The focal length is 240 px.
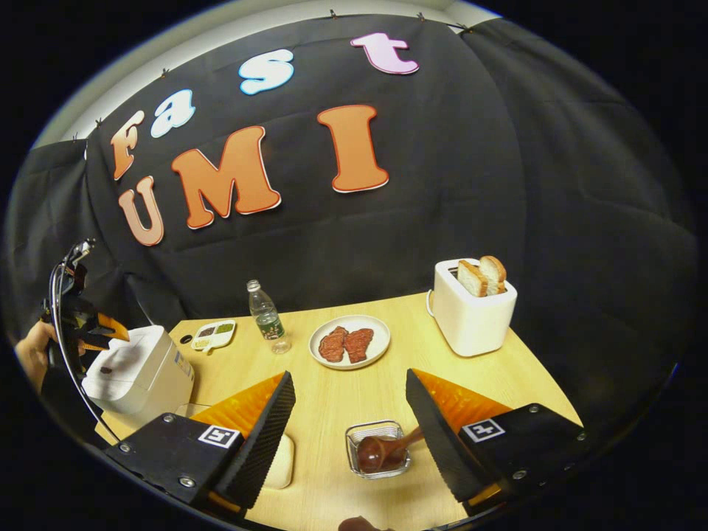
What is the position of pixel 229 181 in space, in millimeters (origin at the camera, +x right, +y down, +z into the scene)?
(-363, -284, 589)

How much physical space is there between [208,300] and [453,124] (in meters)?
1.07

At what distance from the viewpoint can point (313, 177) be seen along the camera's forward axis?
60.5cm

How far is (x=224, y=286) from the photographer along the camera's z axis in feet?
2.39

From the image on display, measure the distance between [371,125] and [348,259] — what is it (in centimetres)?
45.3

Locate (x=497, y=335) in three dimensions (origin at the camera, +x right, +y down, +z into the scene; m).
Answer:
(0.278, 0.149, 0.377)

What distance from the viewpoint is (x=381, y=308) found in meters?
0.67

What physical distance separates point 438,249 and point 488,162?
367mm

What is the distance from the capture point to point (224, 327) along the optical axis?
0.67 m

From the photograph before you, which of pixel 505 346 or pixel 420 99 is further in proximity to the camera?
pixel 420 99

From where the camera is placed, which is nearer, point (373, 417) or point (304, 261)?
point (373, 417)

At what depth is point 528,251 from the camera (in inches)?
25.31

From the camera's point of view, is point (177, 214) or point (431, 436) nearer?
point (431, 436)

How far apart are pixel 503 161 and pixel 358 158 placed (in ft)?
1.56

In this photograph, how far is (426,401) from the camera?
0.327 feet

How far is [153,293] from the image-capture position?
0.71 meters

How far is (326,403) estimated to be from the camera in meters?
0.37
